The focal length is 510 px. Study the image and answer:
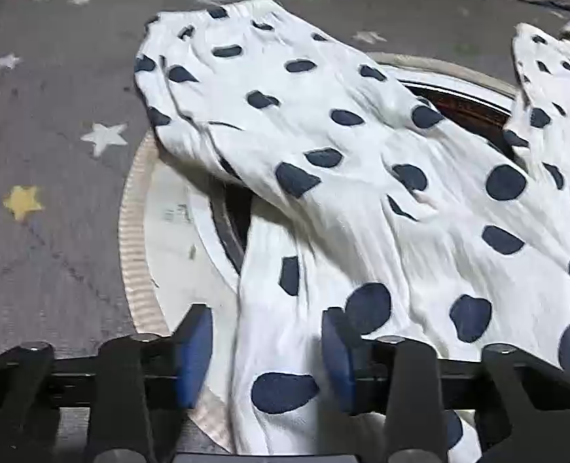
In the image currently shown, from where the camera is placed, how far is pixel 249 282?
18.8 cm

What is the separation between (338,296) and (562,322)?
0.280 ft

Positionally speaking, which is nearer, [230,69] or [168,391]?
[168,391]

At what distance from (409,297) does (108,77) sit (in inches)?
9.35

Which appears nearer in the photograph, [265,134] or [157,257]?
[157,257]

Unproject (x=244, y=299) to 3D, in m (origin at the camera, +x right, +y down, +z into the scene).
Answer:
(-0.014, 0.024, 0.181)

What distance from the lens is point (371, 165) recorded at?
231mm

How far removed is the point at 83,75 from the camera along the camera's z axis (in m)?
0.30

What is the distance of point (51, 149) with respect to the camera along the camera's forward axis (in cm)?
24.4

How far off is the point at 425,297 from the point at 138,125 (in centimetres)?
17.8

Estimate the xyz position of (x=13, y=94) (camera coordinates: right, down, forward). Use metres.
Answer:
(-0.175, -0.087, 0.283)

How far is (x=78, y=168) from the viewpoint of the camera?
23.6cm

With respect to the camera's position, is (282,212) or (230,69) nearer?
(282,212)

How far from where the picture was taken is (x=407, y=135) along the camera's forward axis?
259 millimetres

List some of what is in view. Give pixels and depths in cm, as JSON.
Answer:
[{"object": "round insert", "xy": [142, 233], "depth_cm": 20.9}]

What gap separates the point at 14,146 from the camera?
0.798 ft

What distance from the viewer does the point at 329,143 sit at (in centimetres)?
24.0

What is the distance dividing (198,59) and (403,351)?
251mm
